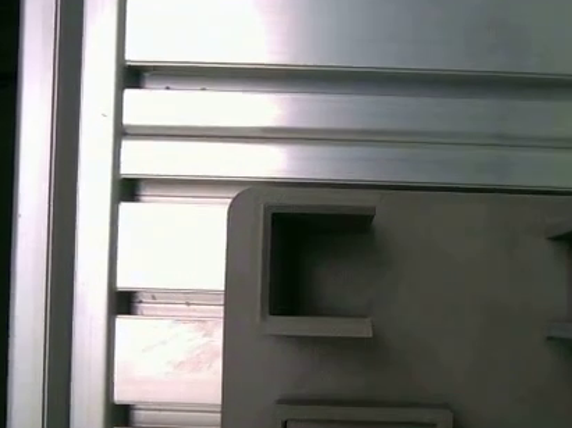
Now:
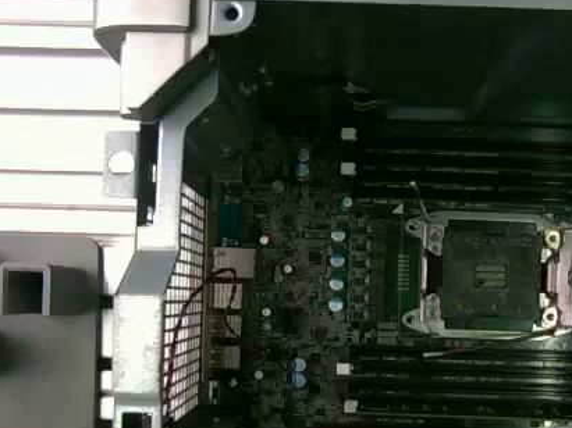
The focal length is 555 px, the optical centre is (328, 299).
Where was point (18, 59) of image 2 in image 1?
out of view
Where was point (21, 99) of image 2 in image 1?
out of view
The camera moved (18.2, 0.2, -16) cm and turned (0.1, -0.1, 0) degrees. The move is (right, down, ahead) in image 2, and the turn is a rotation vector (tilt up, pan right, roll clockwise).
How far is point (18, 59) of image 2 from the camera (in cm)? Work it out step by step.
Match in image 1: out of view, so can't triangulate
Depth by eye ≈ 35.3 cm
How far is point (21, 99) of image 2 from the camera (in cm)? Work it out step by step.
Match in image 1: out of view, so can't triangulate
Depth by eye ≈ 35.3 cm
